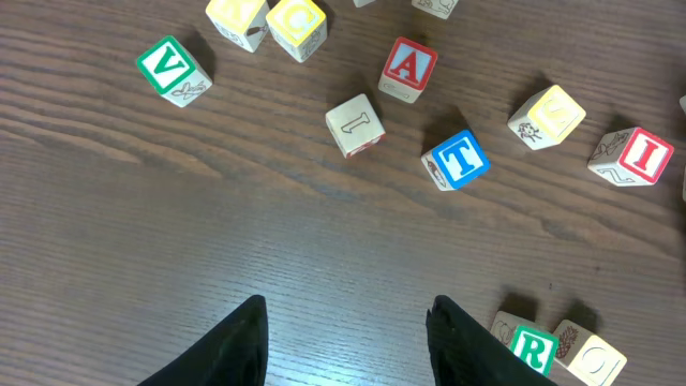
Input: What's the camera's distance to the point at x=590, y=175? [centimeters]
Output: Approximately 26.0 cm.
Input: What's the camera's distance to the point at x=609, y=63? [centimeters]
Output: Approximately 26.1 cm.
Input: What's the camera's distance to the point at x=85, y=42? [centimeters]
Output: Approximately 25.4 cm.
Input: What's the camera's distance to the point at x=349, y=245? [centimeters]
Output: Approximately 25.6 cm.
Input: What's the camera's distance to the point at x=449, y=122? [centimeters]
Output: Approximately 25.8 cm.
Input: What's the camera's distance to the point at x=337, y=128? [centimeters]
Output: Approximately 22.6 cm.
